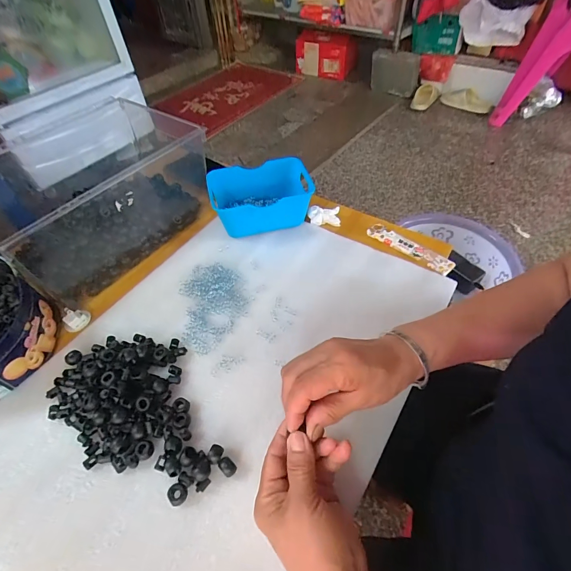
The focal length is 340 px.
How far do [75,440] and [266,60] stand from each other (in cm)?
223.7

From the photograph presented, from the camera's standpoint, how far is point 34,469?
1.095ft

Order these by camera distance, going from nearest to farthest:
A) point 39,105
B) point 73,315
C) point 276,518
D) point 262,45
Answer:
point 276,518, point 73,315, point 39,105, point 262,45

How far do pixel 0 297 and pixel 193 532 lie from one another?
0.372m

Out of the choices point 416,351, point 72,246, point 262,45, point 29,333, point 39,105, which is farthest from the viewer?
point 262,45

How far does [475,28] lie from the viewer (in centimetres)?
162.0

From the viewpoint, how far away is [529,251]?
45.89 inches

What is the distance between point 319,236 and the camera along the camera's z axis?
0.533 meters

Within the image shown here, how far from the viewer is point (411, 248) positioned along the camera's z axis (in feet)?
1.667

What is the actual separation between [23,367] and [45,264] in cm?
17.0

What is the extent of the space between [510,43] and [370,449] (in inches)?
81.45

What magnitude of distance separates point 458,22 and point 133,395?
207.7cm

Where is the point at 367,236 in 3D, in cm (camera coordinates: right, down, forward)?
(12.8, -7.6, 53.2)

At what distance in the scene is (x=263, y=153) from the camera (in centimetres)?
153.7

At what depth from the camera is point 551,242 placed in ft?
3.924

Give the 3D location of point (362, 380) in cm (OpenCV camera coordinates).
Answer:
(6.3, 7.8, 27.9)

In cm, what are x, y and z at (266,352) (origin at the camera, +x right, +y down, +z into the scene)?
(-2.2, 7.9, 40.4)

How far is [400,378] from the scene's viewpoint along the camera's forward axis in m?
0.295

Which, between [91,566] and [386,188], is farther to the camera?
[386,188]

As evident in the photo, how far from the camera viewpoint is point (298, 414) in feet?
0.912

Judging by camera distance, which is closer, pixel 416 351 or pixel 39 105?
pixel 416 351

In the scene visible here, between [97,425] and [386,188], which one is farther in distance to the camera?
[386,188]

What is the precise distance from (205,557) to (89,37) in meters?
1.705
